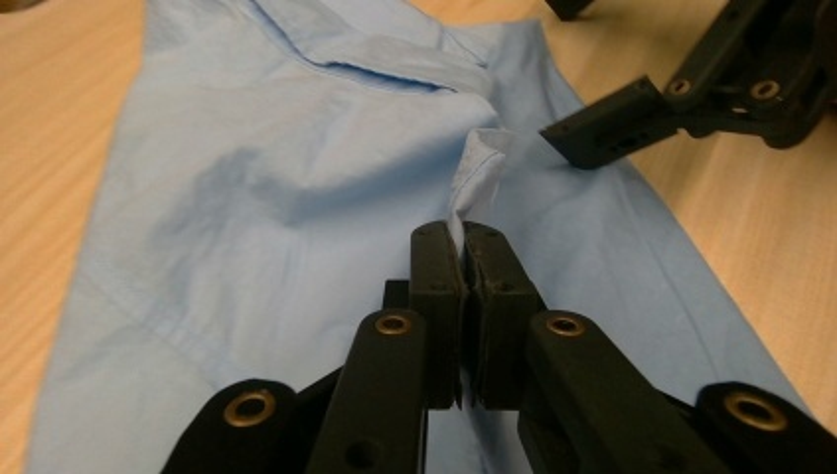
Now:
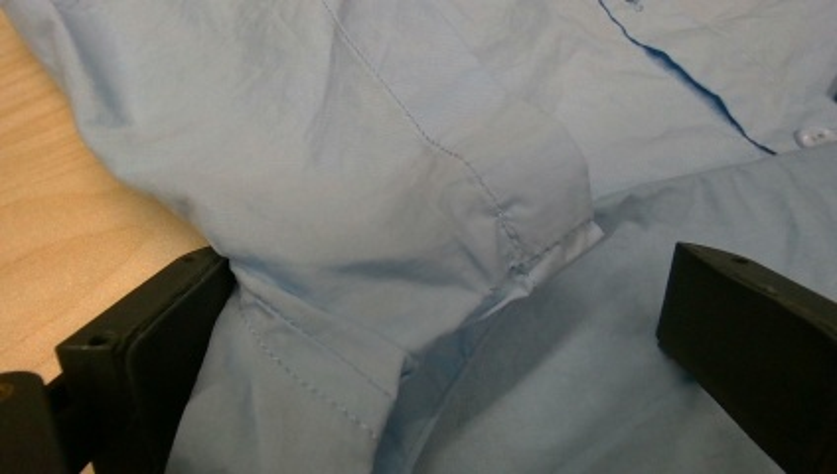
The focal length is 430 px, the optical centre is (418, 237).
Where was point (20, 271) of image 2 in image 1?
out of view
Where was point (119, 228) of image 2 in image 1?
out of view
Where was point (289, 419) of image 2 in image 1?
out of view
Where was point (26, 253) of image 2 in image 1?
out of view
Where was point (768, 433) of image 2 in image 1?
on the gripper
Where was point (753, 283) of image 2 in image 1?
on the gripper
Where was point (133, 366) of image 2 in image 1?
on the gripper
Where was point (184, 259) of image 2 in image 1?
on the gripper
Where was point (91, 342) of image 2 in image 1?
on the gripper
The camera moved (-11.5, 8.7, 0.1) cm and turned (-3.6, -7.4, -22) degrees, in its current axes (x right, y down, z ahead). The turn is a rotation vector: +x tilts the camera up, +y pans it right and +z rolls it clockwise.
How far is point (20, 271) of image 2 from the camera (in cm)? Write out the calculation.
Match in image 1: out of view, so can't triangulate
Depth ≈ 10.3 cm
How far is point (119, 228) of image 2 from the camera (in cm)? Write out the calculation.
Match in image 1: out of view, so can't triangulate
Depth ≈ 10.8 cm
